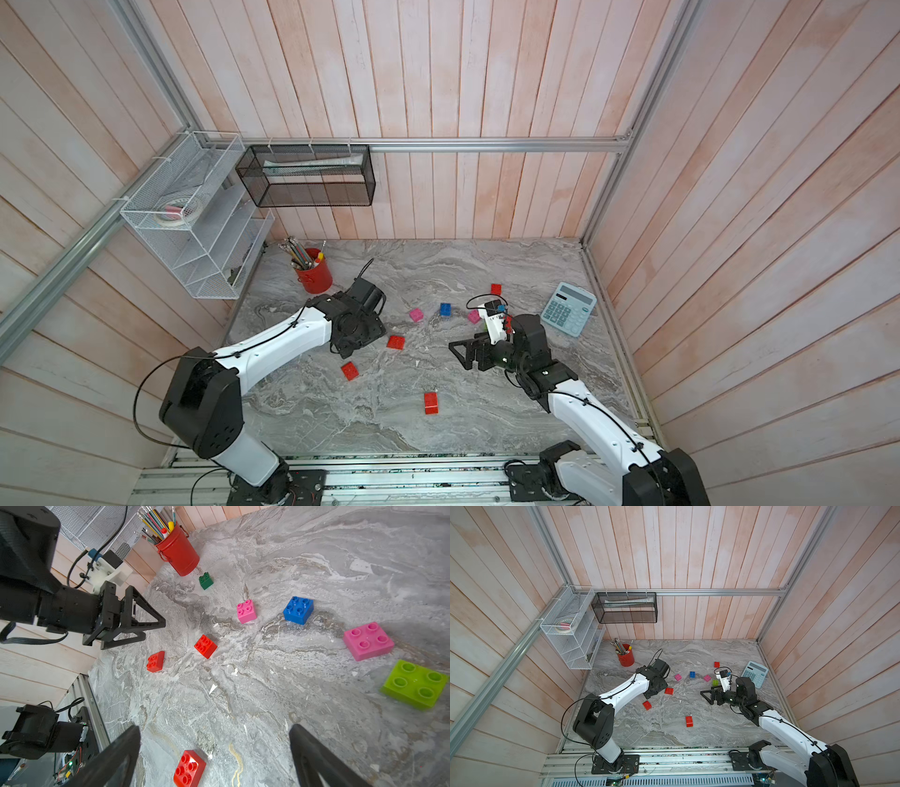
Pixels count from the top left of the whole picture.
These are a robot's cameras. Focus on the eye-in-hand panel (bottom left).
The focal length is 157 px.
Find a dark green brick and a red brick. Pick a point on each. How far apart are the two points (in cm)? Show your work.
Dark green brick: at (206, 580), depth ≈ 42.3 cm
Red brick: at (189, 768), depth ≈ 22.2 cm
Difference across the image ≈ 32.5 cm
Depth difference = 42.3 - 22.2 = 20.1 cm
Straight-line distance = sqrt(difference across the image^2 + depth difference^2) = sqrt(32.5^2 + 20.1^2) = 38.2 cm
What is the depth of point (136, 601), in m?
0.242
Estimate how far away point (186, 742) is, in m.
0.266
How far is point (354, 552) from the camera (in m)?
0.256
